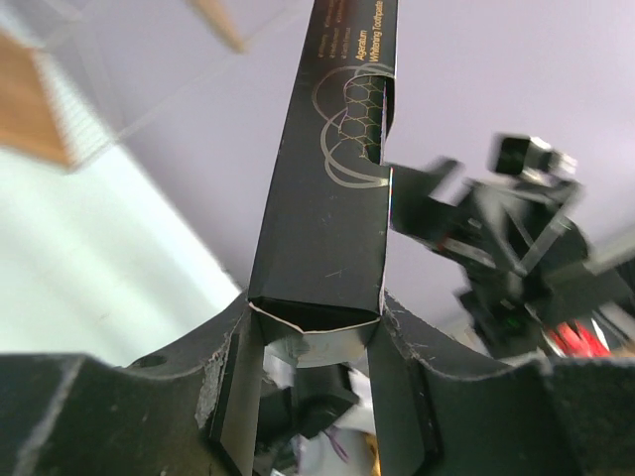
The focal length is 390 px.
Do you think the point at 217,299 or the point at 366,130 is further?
the point at 217,299

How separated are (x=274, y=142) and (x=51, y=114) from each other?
1.054ft

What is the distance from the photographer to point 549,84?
64.5 cm

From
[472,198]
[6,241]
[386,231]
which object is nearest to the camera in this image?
[386,231]

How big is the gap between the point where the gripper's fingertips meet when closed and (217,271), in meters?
0.550

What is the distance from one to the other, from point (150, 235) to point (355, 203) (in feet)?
1.604

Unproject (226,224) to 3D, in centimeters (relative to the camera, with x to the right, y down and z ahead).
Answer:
(-17.7, -3.1, 72.7)

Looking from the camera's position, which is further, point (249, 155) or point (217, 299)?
point (249, 155)

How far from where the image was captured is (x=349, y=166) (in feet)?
0.432

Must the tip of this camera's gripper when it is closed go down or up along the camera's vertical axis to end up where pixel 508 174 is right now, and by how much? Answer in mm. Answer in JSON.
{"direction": "up", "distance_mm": 86}

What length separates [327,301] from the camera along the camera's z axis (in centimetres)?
10.8

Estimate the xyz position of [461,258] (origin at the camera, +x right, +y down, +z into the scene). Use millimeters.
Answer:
(128, 16, 351)

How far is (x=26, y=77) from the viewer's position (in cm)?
45.8

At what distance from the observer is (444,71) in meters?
0.628

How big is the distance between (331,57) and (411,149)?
1.791 ft

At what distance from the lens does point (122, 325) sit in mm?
413

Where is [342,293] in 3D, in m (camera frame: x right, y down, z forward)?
(0.006, 0.015, 0.109)

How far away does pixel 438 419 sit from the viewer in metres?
0.056

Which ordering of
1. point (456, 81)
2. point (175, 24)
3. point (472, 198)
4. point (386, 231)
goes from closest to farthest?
1. point (386, 231)
2. point (472, 198)
3. point (175, 24)
4. point (456, 81)

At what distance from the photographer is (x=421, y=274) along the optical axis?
2.569 ft

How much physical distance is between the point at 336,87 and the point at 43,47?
56.4cm

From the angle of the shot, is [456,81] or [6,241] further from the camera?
[456,81]

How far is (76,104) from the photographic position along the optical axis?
54.6cm

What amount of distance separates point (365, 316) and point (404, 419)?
0.039 meters

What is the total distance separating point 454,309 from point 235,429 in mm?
811

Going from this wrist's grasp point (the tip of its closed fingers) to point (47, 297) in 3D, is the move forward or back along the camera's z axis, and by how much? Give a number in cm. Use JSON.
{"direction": "forward", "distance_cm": 20.0}

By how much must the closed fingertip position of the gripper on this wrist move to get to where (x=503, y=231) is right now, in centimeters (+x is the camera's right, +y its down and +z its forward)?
(14.2, -2.5, 14.7)
